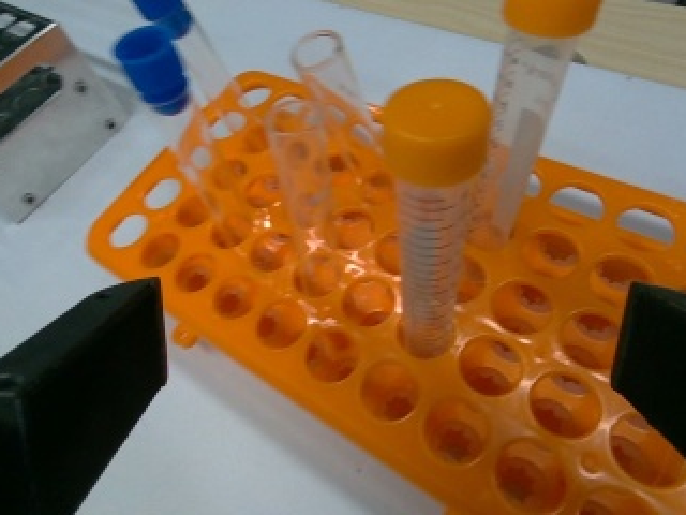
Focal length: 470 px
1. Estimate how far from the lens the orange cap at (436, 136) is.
Roughly 8.3cm.
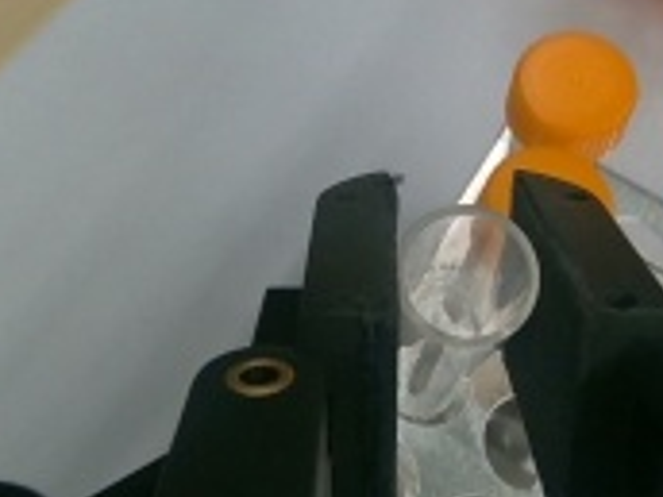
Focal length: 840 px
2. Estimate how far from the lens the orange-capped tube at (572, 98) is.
Roughly 13.5cm.
